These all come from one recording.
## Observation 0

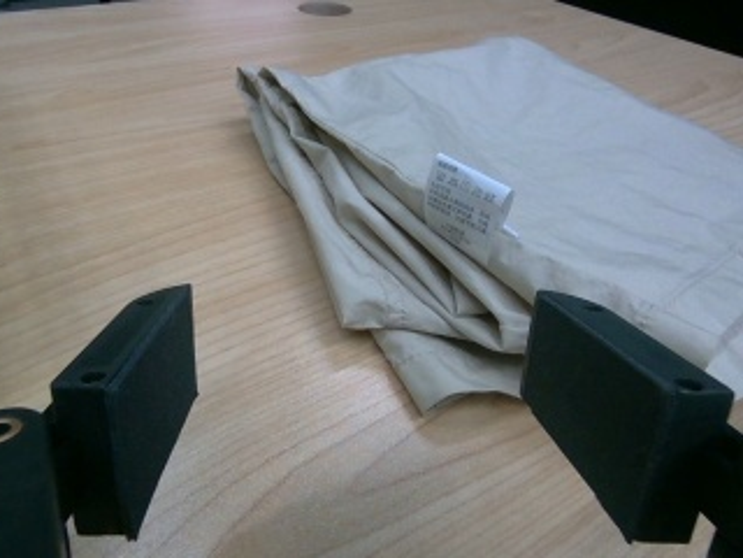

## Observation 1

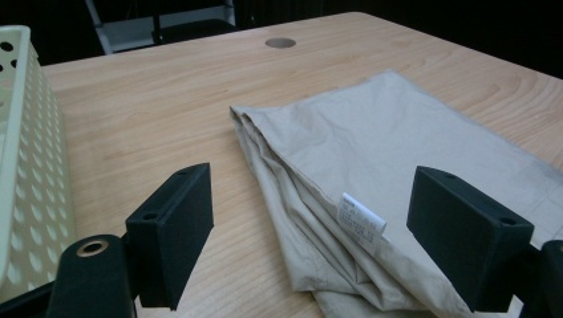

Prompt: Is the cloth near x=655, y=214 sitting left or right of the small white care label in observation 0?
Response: right

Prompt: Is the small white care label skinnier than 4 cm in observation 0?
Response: yes

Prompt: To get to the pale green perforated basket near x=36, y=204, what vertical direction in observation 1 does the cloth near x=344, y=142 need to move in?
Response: down

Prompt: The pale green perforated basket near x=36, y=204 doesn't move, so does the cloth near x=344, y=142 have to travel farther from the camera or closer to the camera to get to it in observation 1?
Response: closer

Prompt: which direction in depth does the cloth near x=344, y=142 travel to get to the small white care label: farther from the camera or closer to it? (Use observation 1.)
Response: closer

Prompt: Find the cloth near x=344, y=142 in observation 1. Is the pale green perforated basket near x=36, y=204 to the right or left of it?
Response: left

